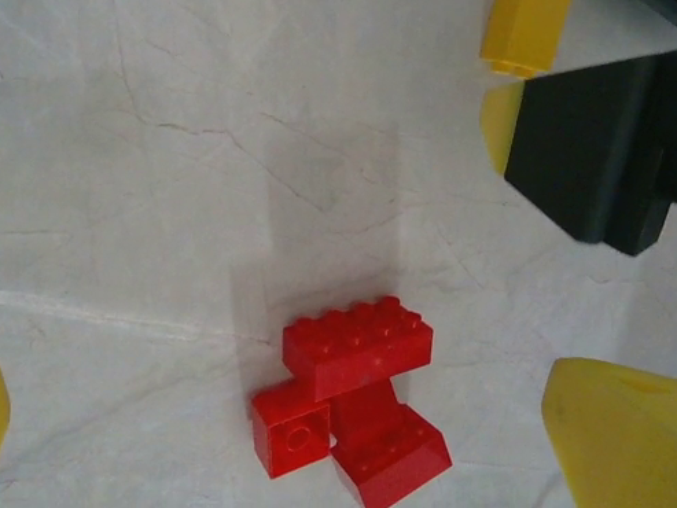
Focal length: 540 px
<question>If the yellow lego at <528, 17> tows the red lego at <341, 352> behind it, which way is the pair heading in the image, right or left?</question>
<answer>Right.</answer>
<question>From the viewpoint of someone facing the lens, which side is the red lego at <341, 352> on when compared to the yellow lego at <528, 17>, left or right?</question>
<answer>Right.</answer>
